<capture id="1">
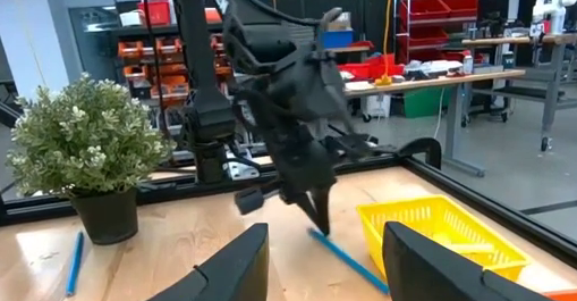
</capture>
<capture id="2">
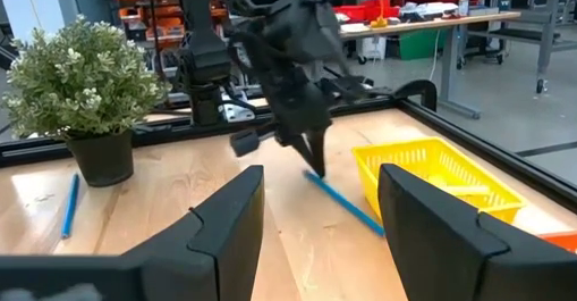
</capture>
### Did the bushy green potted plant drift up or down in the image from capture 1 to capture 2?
Up

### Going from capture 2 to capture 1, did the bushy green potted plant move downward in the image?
Yes

